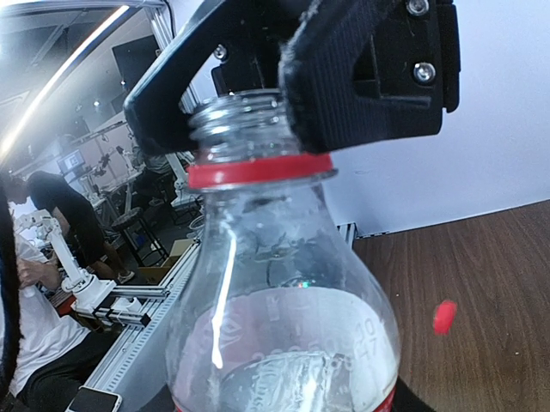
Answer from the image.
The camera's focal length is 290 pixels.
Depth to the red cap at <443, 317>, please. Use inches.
15.9

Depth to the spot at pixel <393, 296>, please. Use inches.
19.5

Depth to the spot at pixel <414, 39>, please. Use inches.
2.8

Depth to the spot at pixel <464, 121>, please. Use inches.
21.0

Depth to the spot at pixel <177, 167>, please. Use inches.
53.7

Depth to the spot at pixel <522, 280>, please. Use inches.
14.8

